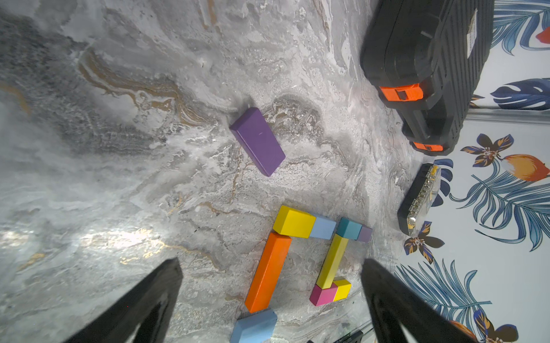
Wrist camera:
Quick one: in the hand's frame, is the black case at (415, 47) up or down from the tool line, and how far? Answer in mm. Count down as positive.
-100
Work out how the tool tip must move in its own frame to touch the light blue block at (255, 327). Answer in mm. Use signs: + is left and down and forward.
[+20, +194, +65]
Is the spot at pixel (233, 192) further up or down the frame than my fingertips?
up
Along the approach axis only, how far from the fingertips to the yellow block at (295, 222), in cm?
11.9
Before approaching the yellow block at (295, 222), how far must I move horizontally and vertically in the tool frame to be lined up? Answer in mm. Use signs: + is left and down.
[-30, +81]
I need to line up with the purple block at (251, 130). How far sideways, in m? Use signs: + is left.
+0.017
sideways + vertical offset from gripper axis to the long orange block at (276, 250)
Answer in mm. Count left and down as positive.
[-6, +104]
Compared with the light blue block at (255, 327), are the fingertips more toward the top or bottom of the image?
top
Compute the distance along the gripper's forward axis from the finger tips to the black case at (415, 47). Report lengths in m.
0.185
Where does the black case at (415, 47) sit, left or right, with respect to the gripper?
right
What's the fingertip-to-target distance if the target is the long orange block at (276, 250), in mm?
143
